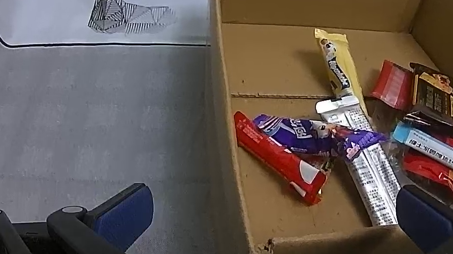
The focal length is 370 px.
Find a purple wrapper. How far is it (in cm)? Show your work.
Location: (300, 135)
Endpoints: (315, 155), (321, 121)
Apparent span = √((321 − 315)² + (155 − 121)²) = 35 px
True span ≈ 2.7 cm
Depth = focal length × true span / apparent span = 370 × 2.7 / 35 = 28.5 cm
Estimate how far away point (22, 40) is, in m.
0.406
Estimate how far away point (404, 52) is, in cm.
44.9
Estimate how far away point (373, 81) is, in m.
0.396
